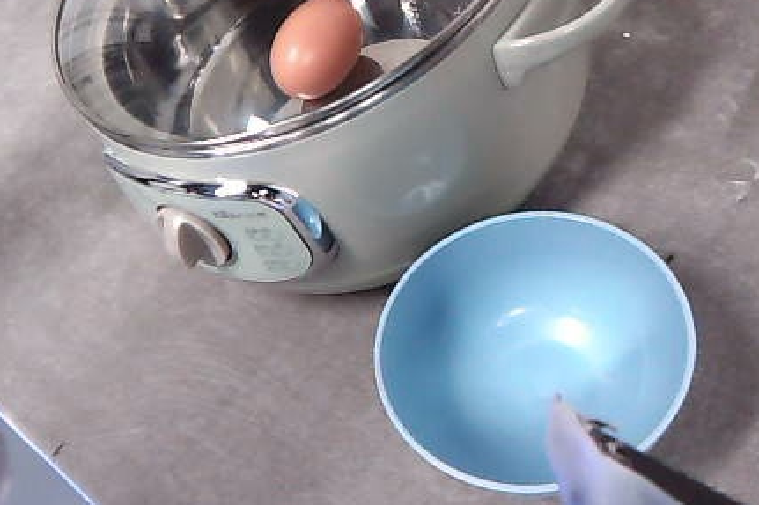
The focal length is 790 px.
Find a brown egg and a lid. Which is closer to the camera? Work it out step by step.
Brown egg: at (316, 46), depth ≈ 40.1 cm
Lid: at (168, 23), depth ≈ 45.3 cm
Compare the depths: 40.1 < 45.3
Answer: brown egg
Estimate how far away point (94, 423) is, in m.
0.45
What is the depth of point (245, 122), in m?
0.47
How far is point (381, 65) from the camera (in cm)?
47.7
